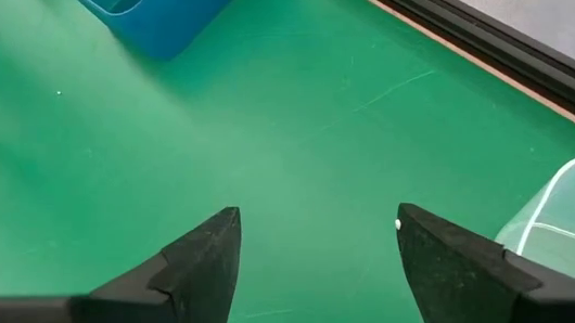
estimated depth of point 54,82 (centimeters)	34
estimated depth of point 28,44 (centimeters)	37
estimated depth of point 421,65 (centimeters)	26
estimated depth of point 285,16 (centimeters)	31
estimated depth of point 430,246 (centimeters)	9
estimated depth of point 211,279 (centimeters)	8
